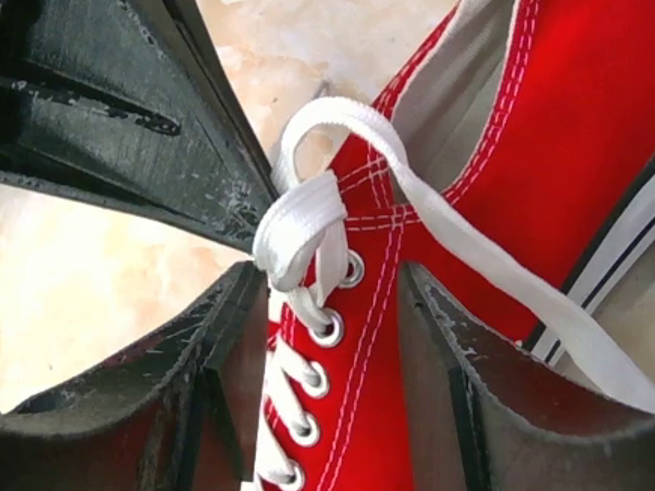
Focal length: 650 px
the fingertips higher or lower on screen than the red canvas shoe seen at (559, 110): lower
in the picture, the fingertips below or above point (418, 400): above
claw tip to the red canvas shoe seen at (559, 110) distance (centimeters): 6.5
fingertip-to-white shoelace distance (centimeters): 1.6
